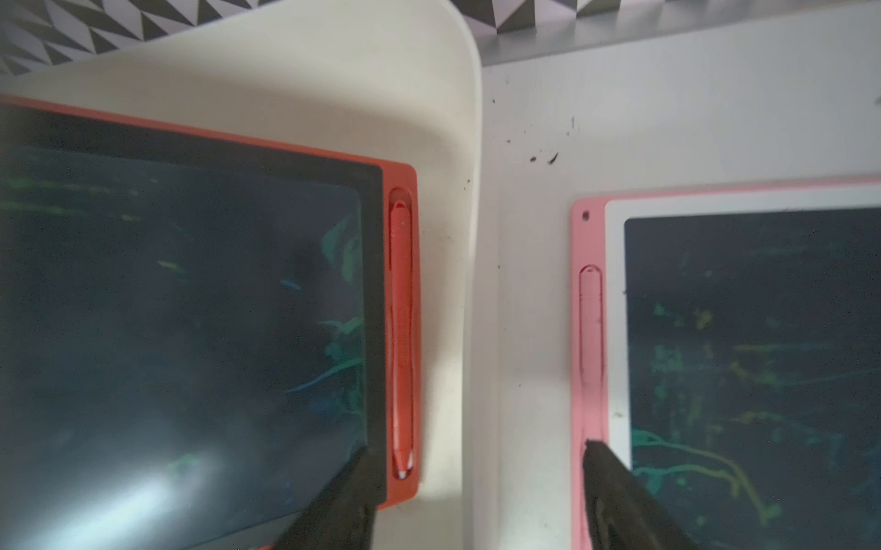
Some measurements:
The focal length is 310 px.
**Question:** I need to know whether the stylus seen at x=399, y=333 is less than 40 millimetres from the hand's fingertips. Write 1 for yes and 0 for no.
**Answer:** 0

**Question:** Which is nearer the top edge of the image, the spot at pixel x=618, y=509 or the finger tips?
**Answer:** the finger tips

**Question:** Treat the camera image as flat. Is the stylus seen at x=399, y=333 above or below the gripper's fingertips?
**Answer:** above

